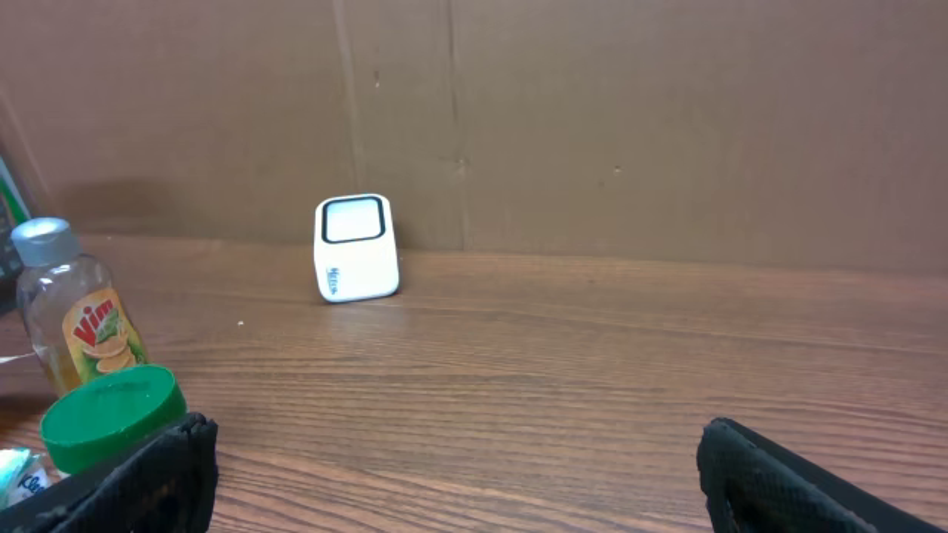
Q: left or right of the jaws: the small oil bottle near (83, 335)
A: Left.
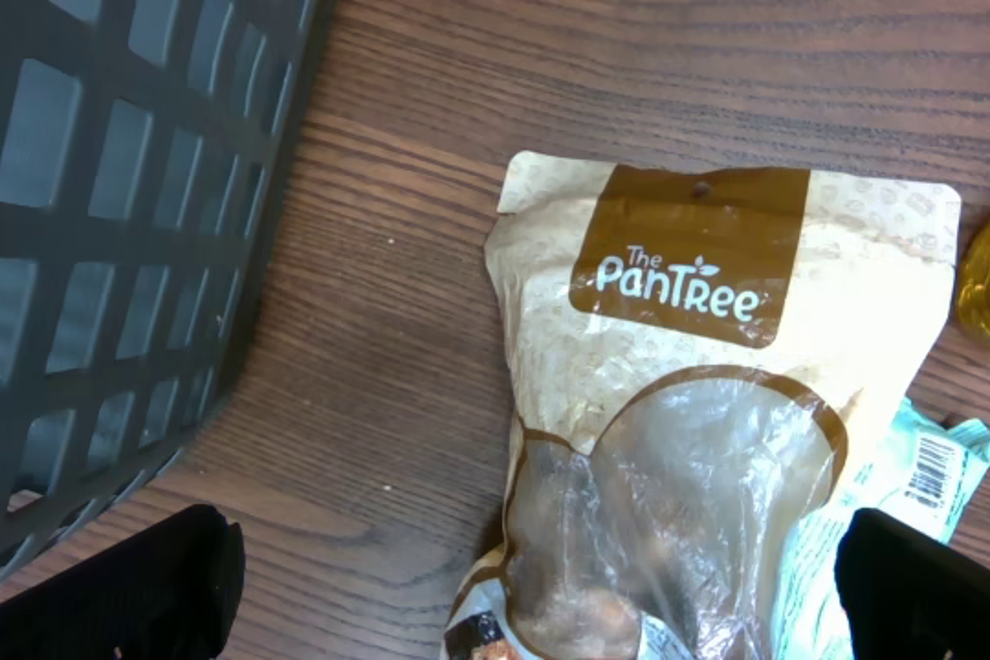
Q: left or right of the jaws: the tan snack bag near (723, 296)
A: Right.
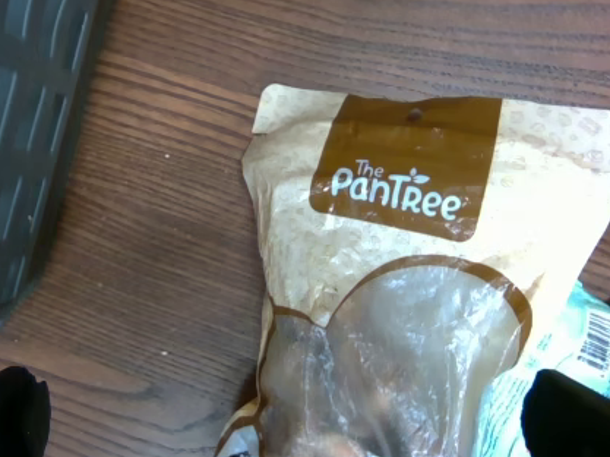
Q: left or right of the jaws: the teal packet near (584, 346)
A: Right.
